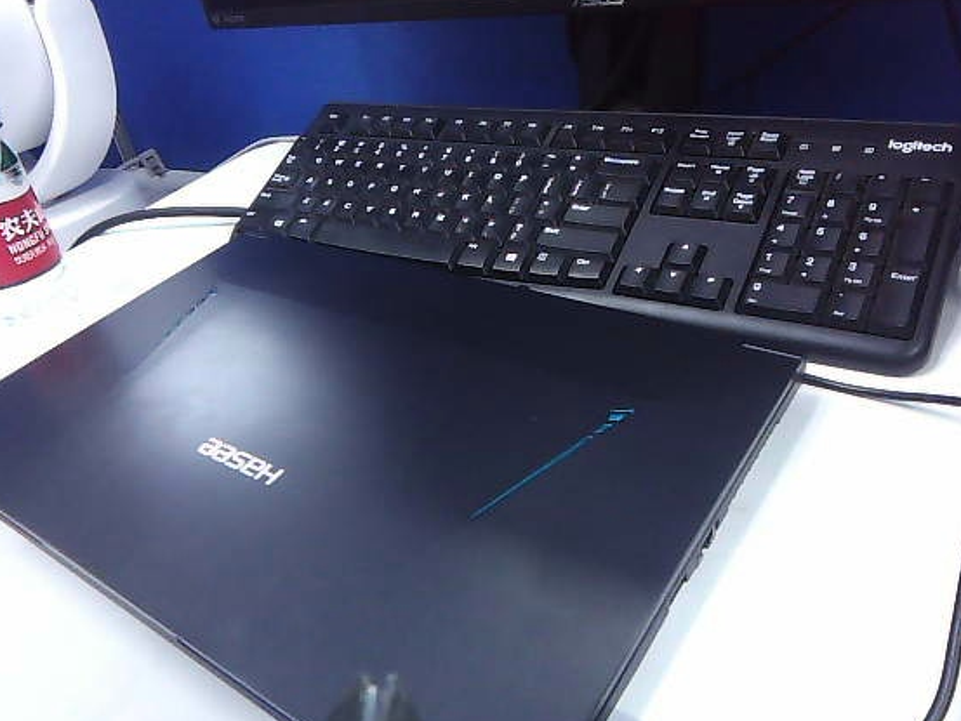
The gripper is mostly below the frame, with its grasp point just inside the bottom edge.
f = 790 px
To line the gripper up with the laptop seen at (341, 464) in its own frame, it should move 4 centimeters to the left and 12 centimeters down.
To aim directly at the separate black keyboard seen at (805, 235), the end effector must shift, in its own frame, down.
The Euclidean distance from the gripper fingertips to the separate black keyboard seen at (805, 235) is 37 centimeters.
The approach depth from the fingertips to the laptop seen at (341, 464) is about 20 centimeters.
